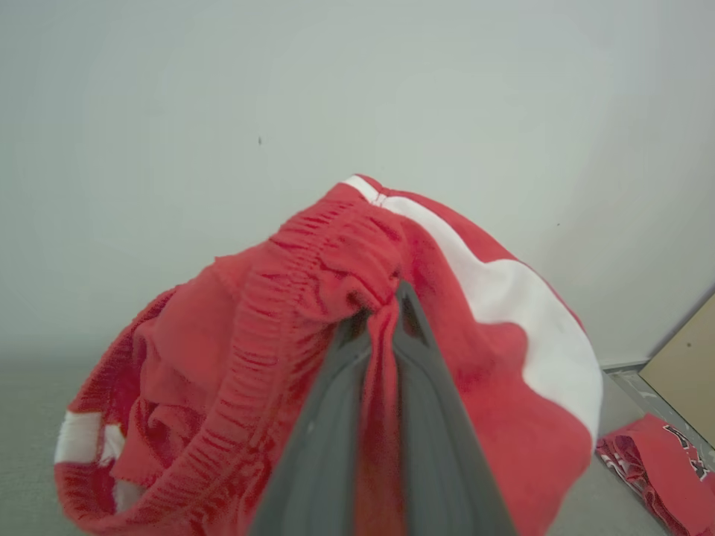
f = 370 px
### how far away is the spot at pixel (615, 479) from the camera in this shot
around 460 millimetres

### I wonder if the spot at pixel (682, 278) is further away from the camera than the spot at pixel (95, 330). Answer yes or no.
yes

### What is the depth value of the spot at pixel (253, 82)?
around 407 millimetres

### From the camera's point of view, which is nearer: the spot at pixel (33, 367) or the spot at pixel (76, 91)?
the spot at pixel (76, 91)

